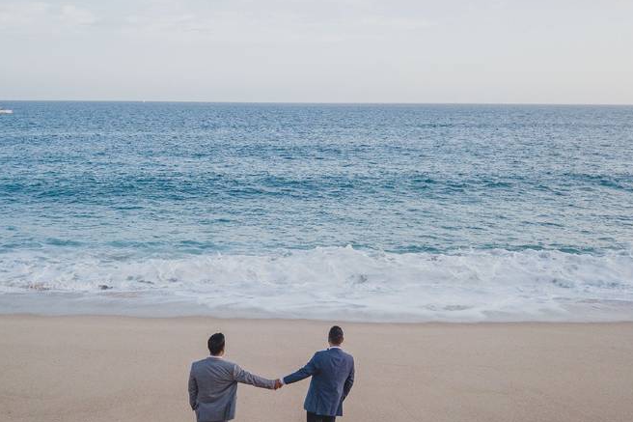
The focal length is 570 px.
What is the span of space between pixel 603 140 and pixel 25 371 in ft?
212

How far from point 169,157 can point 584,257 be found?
102ft

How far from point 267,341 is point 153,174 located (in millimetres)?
24907

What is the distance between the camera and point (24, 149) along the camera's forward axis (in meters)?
44.6

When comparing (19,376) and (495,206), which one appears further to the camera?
(495,206)

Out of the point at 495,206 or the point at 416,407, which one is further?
the point at 495,206

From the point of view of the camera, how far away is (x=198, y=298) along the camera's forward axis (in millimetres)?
13142

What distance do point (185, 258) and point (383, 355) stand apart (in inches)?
358

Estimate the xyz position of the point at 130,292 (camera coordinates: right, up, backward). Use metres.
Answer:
(-4.54, -1.97, -13.58)

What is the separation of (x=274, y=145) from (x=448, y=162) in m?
17.5

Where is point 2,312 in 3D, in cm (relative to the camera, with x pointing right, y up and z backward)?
(-669, -215, -1165)

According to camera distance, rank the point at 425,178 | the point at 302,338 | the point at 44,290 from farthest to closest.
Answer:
the point at 425,178, the point at 44,290, the point at 302,338

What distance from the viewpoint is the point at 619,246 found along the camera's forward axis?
19638 mm

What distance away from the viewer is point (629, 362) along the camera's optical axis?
32.2 feet

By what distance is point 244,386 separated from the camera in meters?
8.46

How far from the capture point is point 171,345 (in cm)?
988

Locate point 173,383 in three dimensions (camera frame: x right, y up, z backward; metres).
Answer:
(-2.16, -2.59, -8.34)

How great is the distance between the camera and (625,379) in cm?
911

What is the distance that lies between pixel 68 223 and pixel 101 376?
47.6ft

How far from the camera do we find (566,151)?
164 ft

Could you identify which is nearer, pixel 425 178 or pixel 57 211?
pixel 57 211

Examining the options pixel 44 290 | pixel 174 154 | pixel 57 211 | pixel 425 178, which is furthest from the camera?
pixel 174 154

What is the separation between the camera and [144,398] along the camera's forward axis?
7869mm
